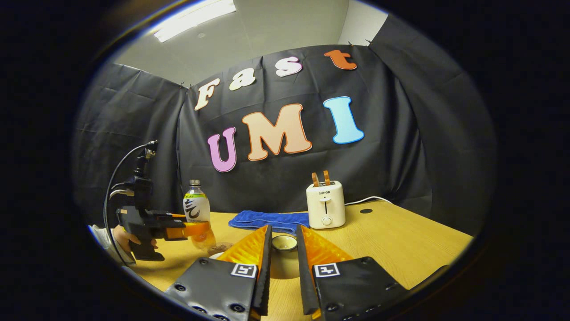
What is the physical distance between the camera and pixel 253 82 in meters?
0.954

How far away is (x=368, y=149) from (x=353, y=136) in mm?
108

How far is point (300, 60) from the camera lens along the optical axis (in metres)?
0.883

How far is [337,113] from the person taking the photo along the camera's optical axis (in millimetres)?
720

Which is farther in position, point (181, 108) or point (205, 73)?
point (205, 73)

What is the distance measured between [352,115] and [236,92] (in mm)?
893

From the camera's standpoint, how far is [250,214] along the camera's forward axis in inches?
23.44

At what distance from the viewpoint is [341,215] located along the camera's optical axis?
0.412 metres

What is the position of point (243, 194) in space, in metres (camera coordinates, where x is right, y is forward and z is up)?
(-0.271, 0.850, -0.212)

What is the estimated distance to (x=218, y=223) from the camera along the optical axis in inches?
23.15

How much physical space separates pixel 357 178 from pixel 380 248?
458 mm

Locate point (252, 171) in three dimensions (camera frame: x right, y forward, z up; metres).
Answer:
(-0.207, 0.845, -0.049)

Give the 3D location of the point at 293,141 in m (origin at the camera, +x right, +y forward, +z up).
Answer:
(0.038, 0.788, 0.145)

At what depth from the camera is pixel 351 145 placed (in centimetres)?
67.7

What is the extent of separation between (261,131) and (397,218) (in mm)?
855

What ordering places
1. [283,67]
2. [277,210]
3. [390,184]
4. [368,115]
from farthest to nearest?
1. [283,67]
2. [277,210]
3. [368,115]
4. [390,184]

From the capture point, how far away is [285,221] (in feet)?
1.636

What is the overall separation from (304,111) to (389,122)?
0.497 m

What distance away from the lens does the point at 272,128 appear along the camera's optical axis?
83.0 cm

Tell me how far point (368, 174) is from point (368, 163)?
0.188ft

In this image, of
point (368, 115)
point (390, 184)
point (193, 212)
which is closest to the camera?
point (193, 212)

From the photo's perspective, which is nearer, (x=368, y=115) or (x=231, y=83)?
(x=368, y=115)

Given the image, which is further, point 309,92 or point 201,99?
point 201,99
